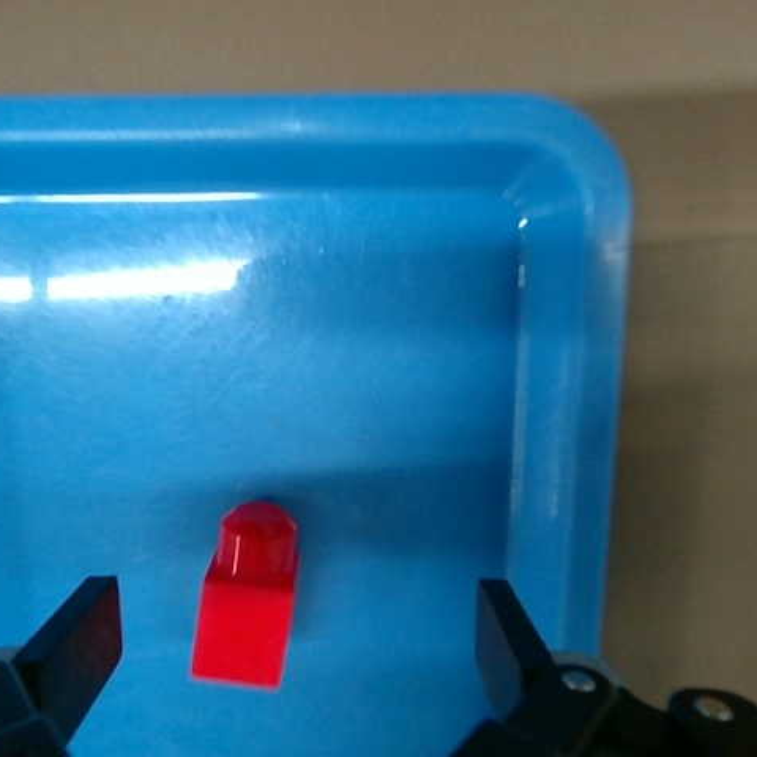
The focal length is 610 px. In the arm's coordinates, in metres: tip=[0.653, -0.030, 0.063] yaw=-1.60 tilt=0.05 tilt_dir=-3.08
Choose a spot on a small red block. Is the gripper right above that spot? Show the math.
Small red block: pixel (248, 590)
Spot straight below the gripper: (307, 528)
Gap right in the picture ≈ -0.019 m
Gap up in the picture ≈ -0.009 m
Picture right, in the arm's axes = (cos(yaw), sin(yaw)) = (cos(-1.60), sin(-1.60)) = (-0.029, -1.000)
Picture up, in the arm's axes = (-sin(yaw), cos(yaw)) = (1.000, -0.029)
Move = gap right × picture right + gap up × picture up = -0.019 × (-0.029, -1.000) + (-0.009) × (1.000, -0.029) = (-0.008, 0.019) m
Goal = tip + move = (0.653, -0.030) + (-0.008, 0.019) = (0.645, -0.011) m
Length of the move = √((-0.008)² + 0.019²) = 0.021 m
Lined up (within 0.02 m)? 0.021 ≥ 0.02, so no
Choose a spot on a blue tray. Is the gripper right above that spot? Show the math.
Blue tray: pixel (122, 319)
Spot straight below the gripper: (307, 528)
Gap right in the picture ≈ -0.063 m
Gap up in the picture ≈ 0.079 m
Picture right, in the arm's axes = (cos(yaw), sin(yaw)) = (cos(-1.60), sin(-1.60)) = (-0.029, -1.000)
Picture up, in the arm's axes = (-sin(yaw), cos(yaw)) = (1.000, -0.029)
Move = gap right × picture right + gap up × picture up = -0.063 × (-0.029, -1.000) + 0.079 × (1.000, -0.029) = (0.081, 0.061) m
Goal = tip + move = (0.653, -0.030) + (0.081, 0.061) = (0.734, 0.031) m
Length of the move = √(0.081² + 0.061²) = 0.101 m
Lined up (within 0.02 m)? 0.101 ≥ 0.02, so no
